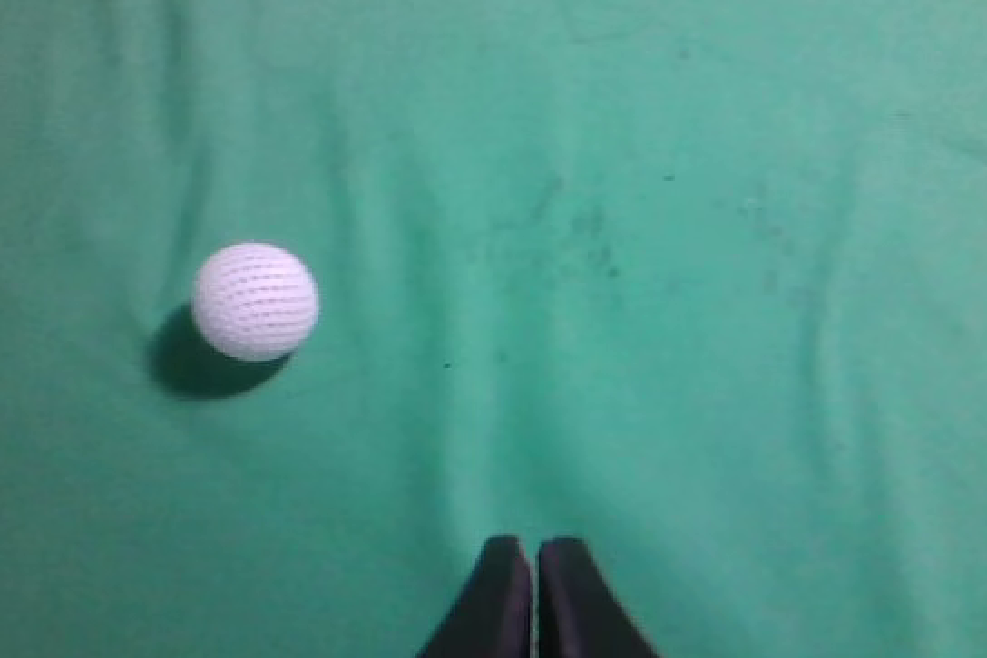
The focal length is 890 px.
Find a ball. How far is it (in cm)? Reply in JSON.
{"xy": [258, 301], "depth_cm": 28.7}
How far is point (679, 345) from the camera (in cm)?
32.3
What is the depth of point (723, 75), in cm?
35.5
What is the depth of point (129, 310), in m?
0.323
